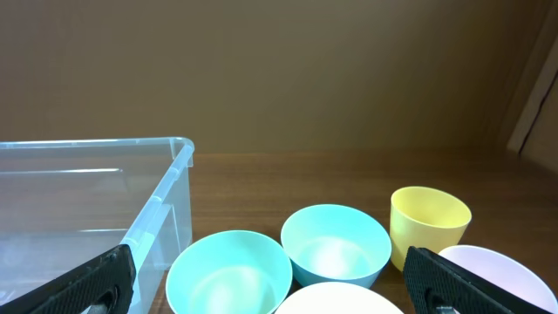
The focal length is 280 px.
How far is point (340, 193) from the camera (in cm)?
48.3
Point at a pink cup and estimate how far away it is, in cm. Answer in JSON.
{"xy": [491, 265], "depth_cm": 23.9}
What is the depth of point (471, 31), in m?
0.56
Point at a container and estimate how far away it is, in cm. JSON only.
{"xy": [96, 194], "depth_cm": 36.5}
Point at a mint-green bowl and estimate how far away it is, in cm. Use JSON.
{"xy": [229, 277], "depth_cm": 31.7}
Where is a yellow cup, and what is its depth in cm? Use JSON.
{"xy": [431, 215], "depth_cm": 33.8}
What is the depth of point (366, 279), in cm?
26.9
